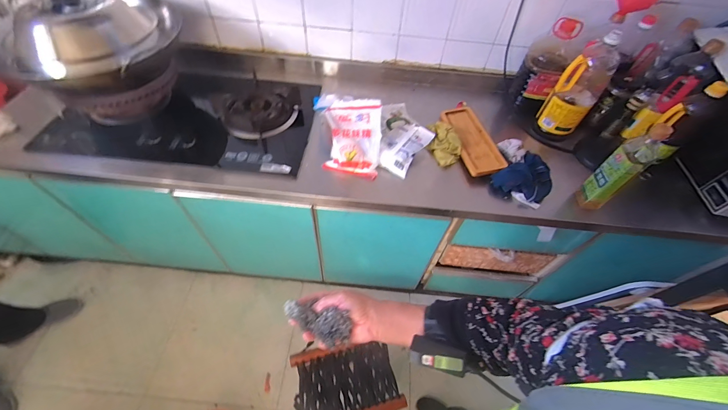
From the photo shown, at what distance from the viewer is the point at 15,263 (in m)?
1.455

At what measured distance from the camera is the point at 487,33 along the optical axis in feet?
3.406

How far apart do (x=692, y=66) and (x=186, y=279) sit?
202.9 centimetres

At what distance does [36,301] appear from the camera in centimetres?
133.2

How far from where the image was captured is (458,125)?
100.4cm

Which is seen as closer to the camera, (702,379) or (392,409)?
(702,379)

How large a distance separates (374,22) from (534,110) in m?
0.604

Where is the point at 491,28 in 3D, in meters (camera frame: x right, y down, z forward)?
(0.424, -0.588, 1.017)

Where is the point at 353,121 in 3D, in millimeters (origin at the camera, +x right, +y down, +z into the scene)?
(-28, -230, 840)

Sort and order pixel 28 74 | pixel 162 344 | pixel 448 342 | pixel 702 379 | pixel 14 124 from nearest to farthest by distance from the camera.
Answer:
pixel 702 379
pixel 448 342
pixel 28 74
pixel 14 124
pixel 162 344

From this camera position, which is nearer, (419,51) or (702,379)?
(702,379)

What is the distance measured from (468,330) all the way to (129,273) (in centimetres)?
166.1

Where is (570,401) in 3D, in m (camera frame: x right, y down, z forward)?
(0.121, 0.115, 0.179)

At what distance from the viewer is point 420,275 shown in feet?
4.318

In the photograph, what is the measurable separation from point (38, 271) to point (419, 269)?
1768 mm

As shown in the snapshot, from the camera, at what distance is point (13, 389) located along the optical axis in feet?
3.828

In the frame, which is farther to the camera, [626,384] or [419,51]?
[419,51]

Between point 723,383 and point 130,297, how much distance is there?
1794 millimetres

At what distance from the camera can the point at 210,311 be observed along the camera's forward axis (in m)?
1.349

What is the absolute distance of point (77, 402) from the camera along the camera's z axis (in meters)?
1.168

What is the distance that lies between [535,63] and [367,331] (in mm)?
965

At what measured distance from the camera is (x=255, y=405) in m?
1.177

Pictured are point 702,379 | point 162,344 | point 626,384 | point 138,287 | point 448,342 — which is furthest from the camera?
point 138,287
